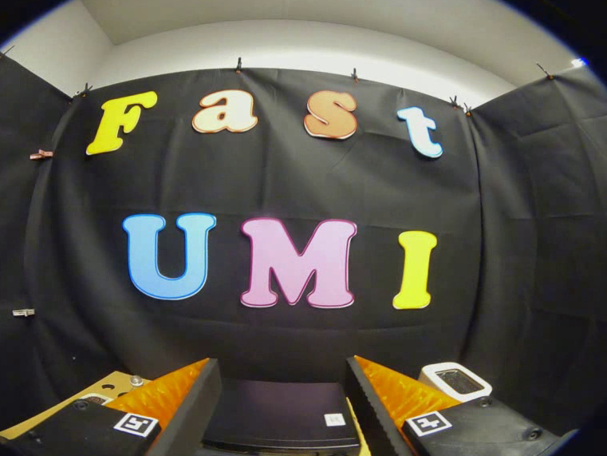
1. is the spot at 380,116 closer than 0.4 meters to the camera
no
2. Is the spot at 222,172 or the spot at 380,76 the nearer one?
spot at 222,172
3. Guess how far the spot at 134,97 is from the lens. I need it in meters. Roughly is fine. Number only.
0.82
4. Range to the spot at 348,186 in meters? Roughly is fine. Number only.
0.85
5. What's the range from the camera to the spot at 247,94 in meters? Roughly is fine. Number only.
0.87
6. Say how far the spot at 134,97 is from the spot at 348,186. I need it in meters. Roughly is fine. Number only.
1.00
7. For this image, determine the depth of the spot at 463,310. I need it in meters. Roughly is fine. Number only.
0.83
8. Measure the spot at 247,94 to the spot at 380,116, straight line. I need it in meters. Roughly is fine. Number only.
0.52
